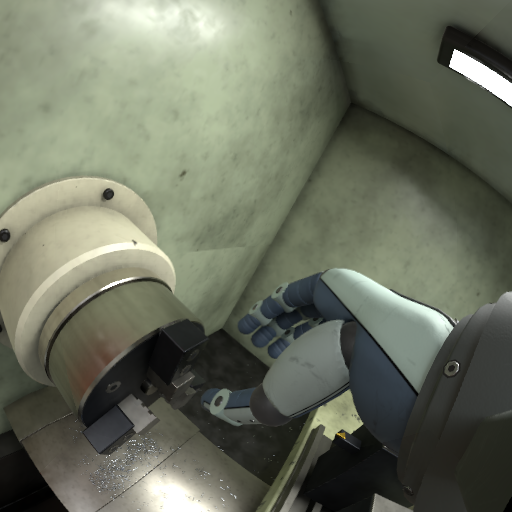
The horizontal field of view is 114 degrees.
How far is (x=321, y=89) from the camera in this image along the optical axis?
439 mm

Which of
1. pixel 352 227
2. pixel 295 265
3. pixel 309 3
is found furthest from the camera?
pixel 295 265

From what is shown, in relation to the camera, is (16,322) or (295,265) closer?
(16,322)

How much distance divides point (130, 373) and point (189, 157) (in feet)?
0.824

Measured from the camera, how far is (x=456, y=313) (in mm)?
521

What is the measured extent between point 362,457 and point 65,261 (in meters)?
0.339

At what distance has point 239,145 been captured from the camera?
0.361 metres

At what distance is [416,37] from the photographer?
0.221 metres

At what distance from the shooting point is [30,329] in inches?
5.35

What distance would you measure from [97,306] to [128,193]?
137 mm

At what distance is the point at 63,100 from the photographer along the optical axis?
13.6 cm

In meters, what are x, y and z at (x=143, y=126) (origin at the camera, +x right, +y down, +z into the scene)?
(-0.113, -0.130, 0.217)

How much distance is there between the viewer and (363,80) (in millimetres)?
444

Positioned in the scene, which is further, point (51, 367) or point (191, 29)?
point (191, 29)

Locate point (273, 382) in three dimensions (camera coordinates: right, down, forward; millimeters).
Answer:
(6, 43, 80)

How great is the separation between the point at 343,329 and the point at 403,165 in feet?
2.138

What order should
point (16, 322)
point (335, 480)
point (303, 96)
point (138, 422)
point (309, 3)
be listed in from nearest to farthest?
point (16, 322), point (138, 422), point (335, 480), point (309, 3), point (303, 96)

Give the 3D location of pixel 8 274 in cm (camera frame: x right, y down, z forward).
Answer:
(-20.7, 1.5, 14.3)

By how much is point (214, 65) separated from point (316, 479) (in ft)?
1.723

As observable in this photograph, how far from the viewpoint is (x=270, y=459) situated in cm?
46.0

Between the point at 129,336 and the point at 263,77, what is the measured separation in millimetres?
353

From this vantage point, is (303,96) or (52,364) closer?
(52,364)

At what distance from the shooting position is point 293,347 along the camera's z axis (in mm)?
82
